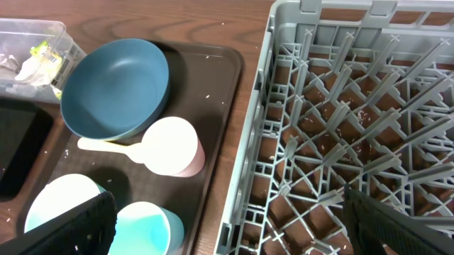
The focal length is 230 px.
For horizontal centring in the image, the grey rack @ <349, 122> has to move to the left.
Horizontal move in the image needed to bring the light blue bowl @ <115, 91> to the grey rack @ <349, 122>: right.
